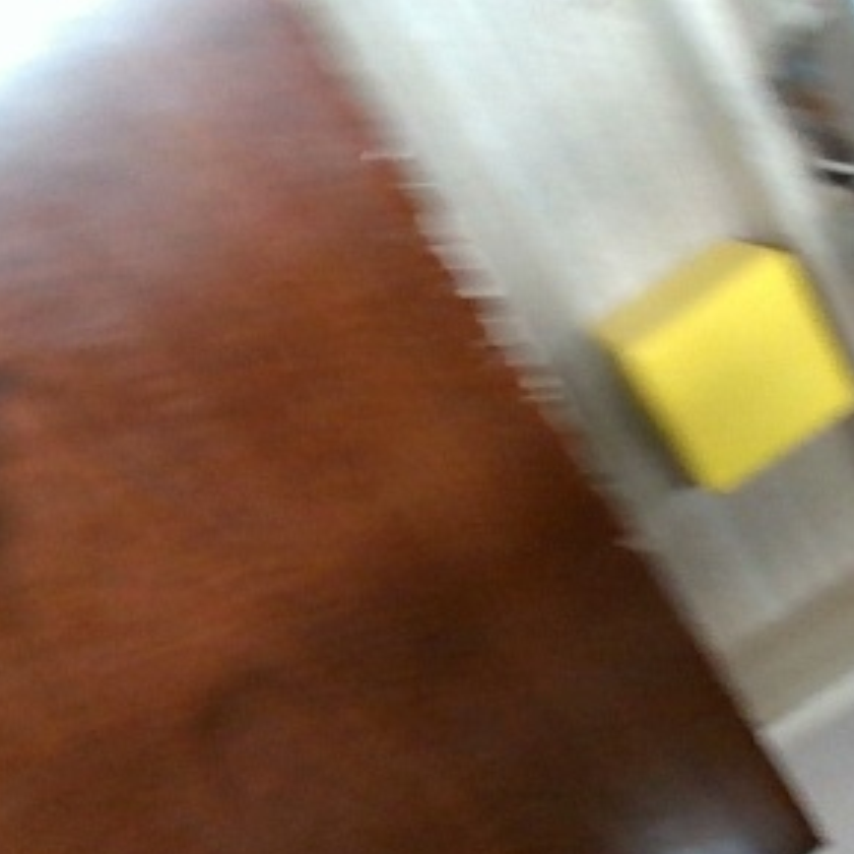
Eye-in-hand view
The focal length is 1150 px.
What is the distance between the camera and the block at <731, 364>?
30.9 cm
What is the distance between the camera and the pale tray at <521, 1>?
31.0 cm
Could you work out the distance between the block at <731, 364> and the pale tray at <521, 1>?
11.4 cm
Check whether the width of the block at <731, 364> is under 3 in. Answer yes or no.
yes
